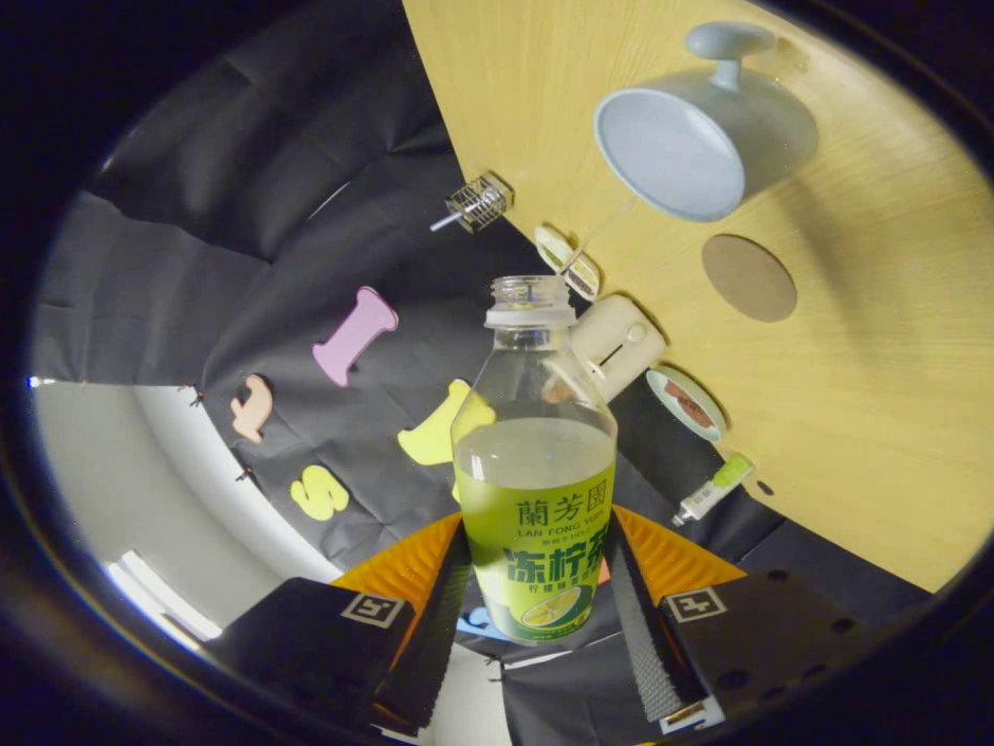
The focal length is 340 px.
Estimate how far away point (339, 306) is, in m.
0.81
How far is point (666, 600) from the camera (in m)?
0.07
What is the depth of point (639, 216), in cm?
34.9
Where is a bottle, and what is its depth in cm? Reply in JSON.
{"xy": [533, 430], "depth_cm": 10.5}
